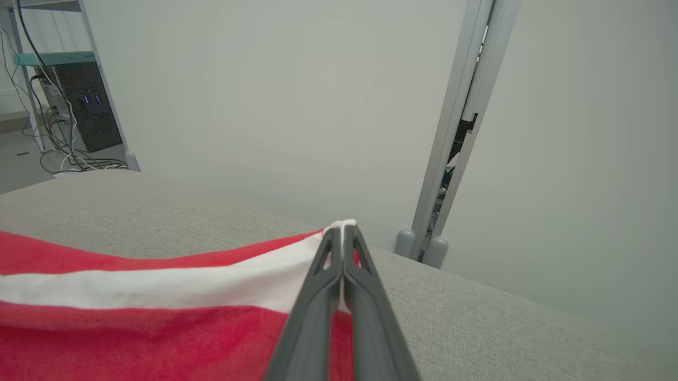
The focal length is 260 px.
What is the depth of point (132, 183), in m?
0.48
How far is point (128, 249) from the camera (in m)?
0.29
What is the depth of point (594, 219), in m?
0.43
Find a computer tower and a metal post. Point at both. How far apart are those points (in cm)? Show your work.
Computer tower: pixel (87, 106), depth ~ 127.6 cm
Metal post: pixel (446, 127), depth ~ 47.4 cm
Gap across the image ~ 150.9 cm
Depth gap = 127.6 - 47.4 = 80.2 cm
Straight-line distance = sqrt(gap across the image**2 + depth gap**2) = sqrt(150.9**2 + 80.2**2) = 170.9 cm
